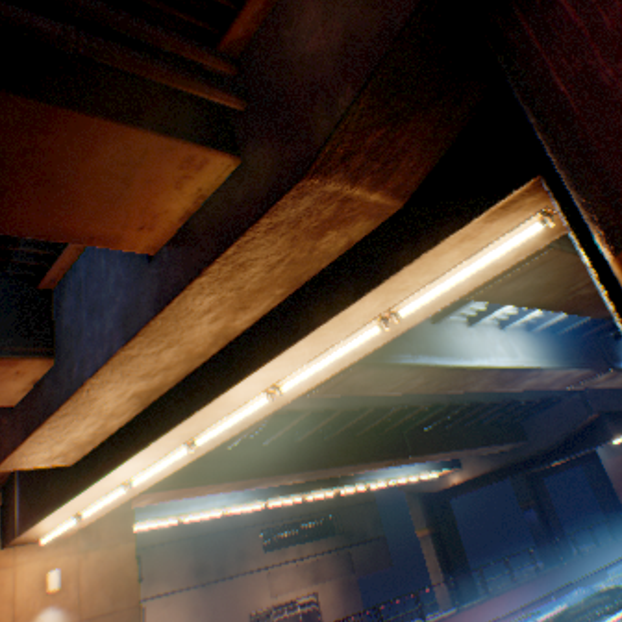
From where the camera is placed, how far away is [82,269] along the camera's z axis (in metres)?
9.42

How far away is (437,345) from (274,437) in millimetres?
10768

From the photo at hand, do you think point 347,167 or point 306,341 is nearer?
point 347,167

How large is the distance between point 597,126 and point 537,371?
695 inches

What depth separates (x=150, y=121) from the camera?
5.66 m

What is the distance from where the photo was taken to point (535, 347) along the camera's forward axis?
66.3ft

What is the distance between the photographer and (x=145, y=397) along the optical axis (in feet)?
32.9

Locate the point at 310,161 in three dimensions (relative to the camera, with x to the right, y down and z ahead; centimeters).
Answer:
(-1, -140, 532)

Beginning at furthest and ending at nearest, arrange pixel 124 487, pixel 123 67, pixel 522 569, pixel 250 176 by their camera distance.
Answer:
1. pixel 522 569
2. pixel 124 487
3. pixel 250 176
4. pixel 123 67

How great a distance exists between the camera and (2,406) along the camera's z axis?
1171 centimetres

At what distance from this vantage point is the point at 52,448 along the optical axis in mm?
11339

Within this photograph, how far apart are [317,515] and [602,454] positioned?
23171mm

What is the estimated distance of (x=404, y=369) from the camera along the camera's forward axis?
15747 mm

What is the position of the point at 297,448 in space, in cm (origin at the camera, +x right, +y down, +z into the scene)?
(-53, 565, 2659)

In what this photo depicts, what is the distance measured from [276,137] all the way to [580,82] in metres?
2.90

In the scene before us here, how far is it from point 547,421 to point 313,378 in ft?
104

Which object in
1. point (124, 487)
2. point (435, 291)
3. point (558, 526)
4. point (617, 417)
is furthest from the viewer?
point (558, 526)

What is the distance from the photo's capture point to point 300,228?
627 centimetres

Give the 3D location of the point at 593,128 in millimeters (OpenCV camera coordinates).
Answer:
(1949, -1264, 3856)

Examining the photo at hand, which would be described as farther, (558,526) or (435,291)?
(558,526)

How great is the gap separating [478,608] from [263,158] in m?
30.0

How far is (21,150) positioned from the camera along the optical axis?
215 inches
